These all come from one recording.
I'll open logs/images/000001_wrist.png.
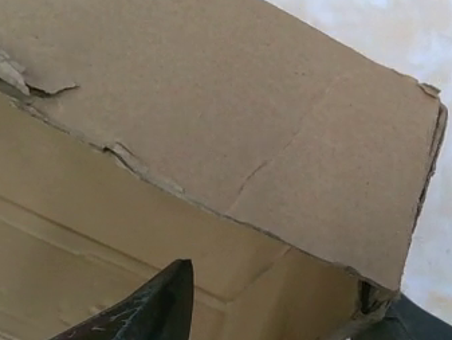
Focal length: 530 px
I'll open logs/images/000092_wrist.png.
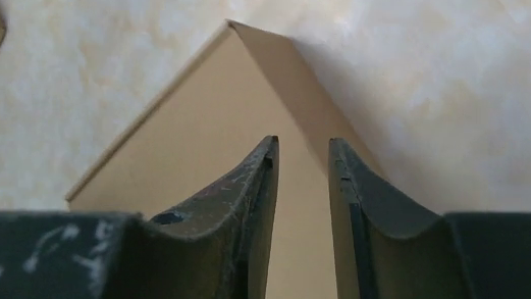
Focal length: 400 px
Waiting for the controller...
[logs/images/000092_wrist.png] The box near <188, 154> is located 93 mm from the end effector's fingertips.
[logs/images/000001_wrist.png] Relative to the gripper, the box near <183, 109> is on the left.
